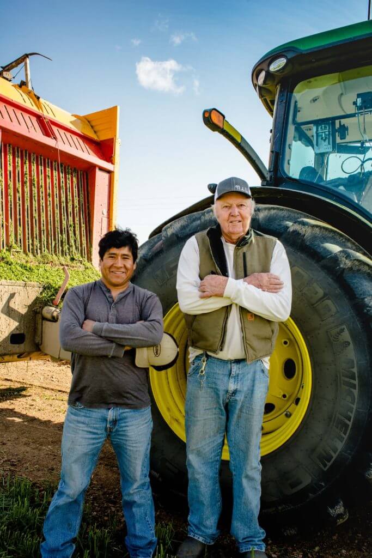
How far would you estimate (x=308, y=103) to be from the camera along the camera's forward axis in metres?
3.04

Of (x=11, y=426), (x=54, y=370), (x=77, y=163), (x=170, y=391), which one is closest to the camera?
(x=170, y=391)

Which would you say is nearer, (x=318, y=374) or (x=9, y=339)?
(x=318, y=374)

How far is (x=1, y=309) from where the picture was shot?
3.02m

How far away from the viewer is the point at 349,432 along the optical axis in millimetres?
2000

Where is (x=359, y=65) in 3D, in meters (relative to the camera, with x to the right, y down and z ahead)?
(1.13, -1.40, 2.80)

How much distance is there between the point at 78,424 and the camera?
2.00m

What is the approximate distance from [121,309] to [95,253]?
8.03 feet

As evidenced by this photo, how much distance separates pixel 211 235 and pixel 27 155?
96.6 inches

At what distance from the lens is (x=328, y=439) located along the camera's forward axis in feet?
6.69

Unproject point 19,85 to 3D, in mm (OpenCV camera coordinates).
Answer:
(-1618, -1886, 4184)

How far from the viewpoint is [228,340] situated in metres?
2.09

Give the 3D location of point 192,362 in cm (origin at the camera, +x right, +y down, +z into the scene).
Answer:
(3, 44, 225)

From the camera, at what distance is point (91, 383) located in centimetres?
203

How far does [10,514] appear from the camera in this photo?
221 centimetres

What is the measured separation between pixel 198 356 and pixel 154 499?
0.99 meters

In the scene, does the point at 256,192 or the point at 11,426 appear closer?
the point at 256,192

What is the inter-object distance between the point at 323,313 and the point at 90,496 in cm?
176

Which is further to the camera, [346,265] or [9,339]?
[9,339]

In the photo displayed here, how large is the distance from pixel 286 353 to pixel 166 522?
1.14 m

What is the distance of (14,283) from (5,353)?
1.66 ft

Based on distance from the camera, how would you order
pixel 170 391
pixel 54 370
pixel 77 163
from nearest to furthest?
pixel 170 391 < pixel 77 163 < pixel 54 370

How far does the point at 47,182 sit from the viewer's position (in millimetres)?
4098
